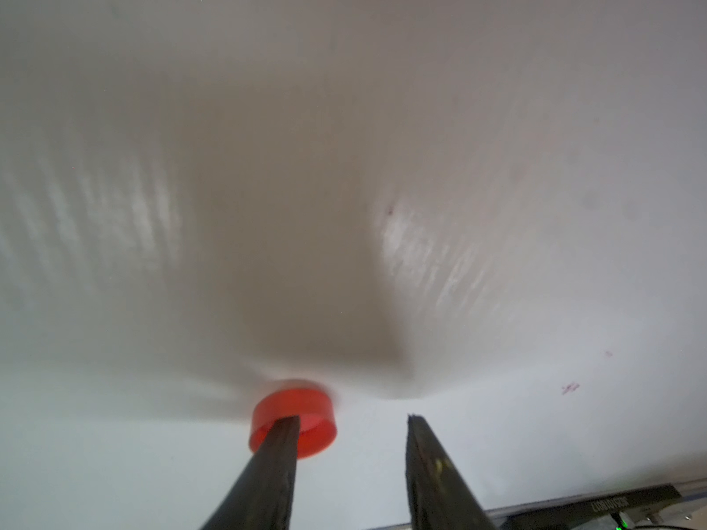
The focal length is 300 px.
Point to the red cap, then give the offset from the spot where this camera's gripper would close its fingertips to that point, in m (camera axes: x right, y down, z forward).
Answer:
[297, 401], offset (-0.015, -0.013, -0.010)

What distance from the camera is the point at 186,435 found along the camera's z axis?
90 mm

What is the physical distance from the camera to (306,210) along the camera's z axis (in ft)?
0.186

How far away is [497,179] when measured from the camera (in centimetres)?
6.0

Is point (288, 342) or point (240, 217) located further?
point (288, 342)

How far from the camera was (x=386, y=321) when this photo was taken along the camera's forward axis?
79 mm

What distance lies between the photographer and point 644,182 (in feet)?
0.223

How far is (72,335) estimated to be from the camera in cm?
6.2

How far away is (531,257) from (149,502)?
0.499 feet

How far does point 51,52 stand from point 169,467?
11.1 centimetres

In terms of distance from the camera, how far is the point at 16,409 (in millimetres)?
70

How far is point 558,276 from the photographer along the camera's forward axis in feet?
0.267

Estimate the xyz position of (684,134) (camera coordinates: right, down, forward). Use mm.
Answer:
(69, -26, 62)

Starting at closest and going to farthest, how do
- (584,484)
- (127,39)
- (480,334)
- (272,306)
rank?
(127,39) < (272,306) < (480,334) < (584,484)

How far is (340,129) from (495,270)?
52mm

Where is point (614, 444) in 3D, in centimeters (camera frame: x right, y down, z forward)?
(15.7, 10.1, 17.9)

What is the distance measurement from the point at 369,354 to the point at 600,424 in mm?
152
